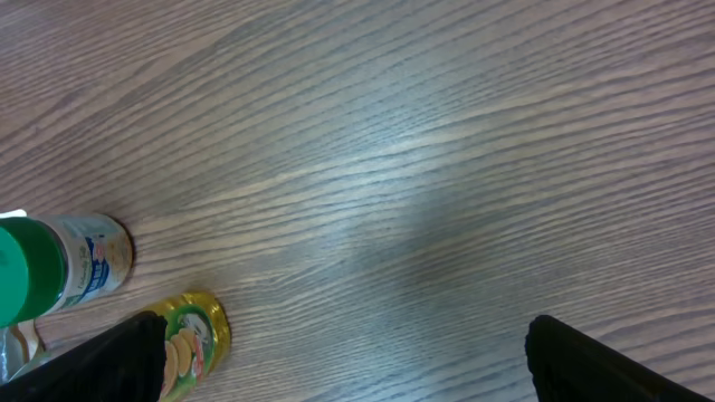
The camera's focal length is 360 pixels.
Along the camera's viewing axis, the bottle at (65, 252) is 22.9 centimetres out.
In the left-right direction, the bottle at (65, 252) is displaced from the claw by 18.5 centimetres left.
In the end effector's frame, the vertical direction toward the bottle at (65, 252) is down.
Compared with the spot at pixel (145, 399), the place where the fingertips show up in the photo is higher.
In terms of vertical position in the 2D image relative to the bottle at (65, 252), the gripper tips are further down.
